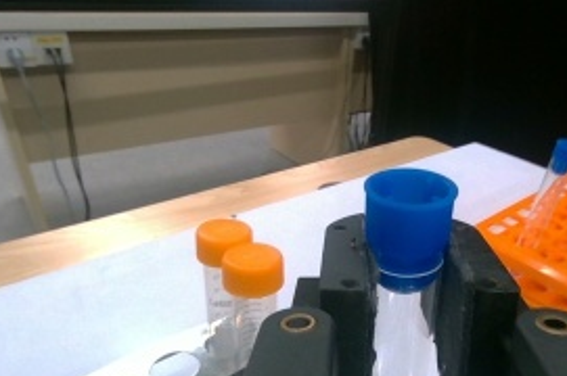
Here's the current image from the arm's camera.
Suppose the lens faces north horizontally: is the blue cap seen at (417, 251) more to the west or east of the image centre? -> east
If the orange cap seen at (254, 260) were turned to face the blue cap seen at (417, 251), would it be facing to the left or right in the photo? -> right
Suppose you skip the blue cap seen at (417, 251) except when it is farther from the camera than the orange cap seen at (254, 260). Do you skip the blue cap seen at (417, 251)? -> yes
